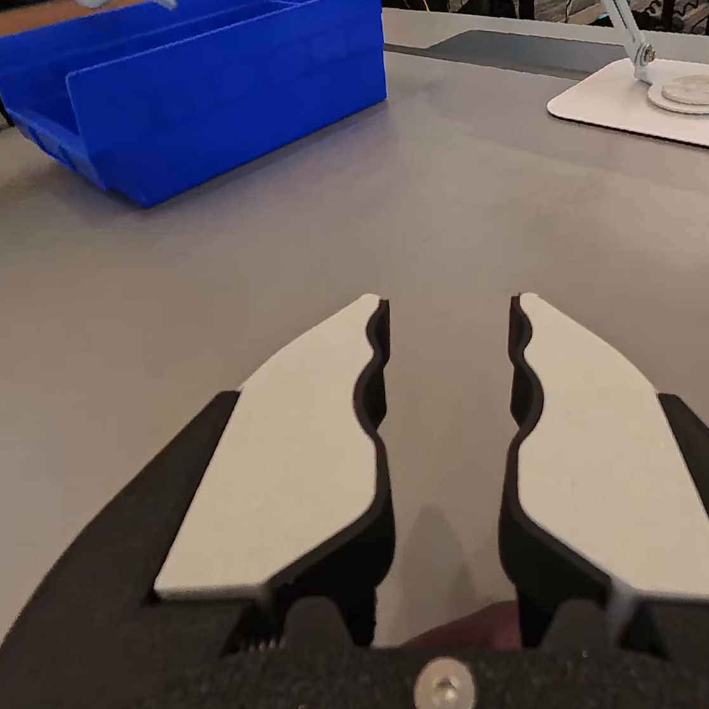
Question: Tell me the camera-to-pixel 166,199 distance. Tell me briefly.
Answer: Somewhere near 44.6 cm.

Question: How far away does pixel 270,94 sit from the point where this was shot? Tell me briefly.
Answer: Roughly 44.9 cm from the viewpoint.

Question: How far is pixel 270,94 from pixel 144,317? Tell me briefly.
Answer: Straight line: 23.5 cm.

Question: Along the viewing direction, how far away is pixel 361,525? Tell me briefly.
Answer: Approximately 7.1 cm.

